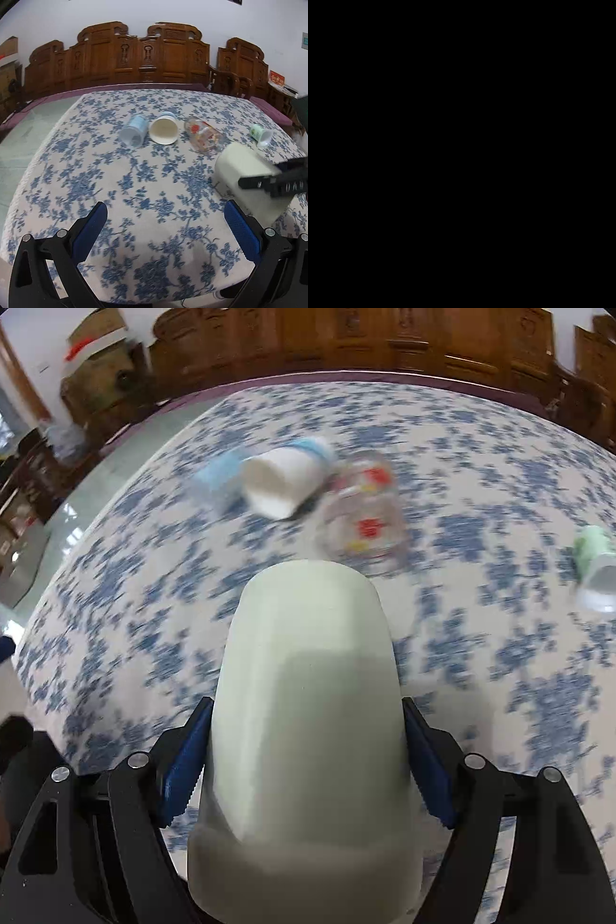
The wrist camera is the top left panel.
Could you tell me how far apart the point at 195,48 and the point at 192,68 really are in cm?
around 22.8 centimeters

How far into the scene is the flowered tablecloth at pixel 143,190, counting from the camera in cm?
around 26.0 centimeters

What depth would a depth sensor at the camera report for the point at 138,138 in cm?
around 33.4 centimeters

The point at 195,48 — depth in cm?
around 110.6 centimeters

